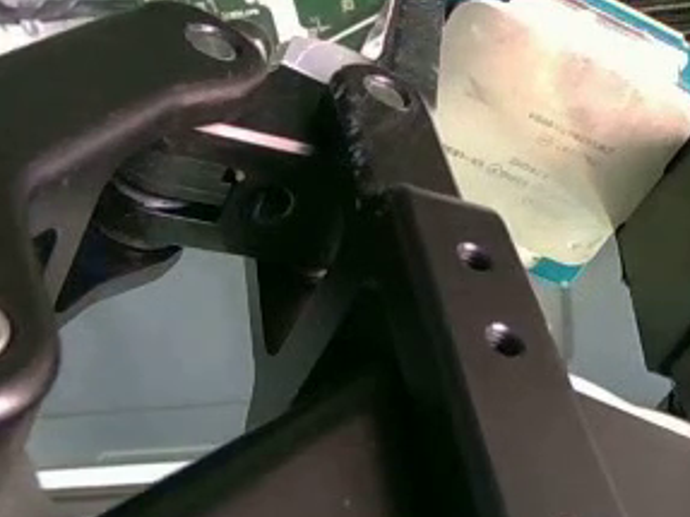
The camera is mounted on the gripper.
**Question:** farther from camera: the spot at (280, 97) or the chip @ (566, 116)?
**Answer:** the chip @ (566, 116)

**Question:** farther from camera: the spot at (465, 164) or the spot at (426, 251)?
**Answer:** the spot at (465, 164)

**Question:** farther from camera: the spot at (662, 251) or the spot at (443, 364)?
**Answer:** the spot at (662, 251)

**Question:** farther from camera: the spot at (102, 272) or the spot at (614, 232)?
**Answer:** the spot at (614, 232)

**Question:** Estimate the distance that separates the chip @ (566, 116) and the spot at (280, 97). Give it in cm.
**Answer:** 4.9 centimetres

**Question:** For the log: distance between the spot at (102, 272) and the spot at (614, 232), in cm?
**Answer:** 8.4 centimetres

